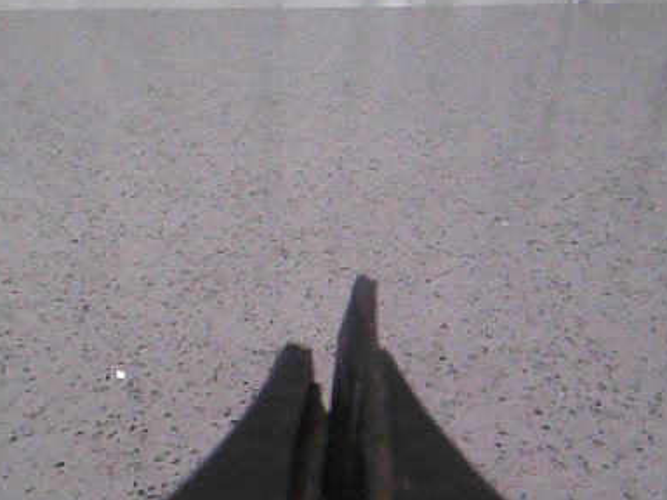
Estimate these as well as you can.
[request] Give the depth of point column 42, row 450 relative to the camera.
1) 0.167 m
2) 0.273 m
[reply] 2
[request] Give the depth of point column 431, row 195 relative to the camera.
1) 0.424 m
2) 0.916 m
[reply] 1
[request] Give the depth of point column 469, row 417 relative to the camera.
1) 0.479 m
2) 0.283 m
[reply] 2
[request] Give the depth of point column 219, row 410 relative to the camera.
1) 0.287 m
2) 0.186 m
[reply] 1
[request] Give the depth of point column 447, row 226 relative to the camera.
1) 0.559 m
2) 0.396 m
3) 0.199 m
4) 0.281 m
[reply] 2
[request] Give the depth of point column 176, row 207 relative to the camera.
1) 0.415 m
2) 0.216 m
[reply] 1
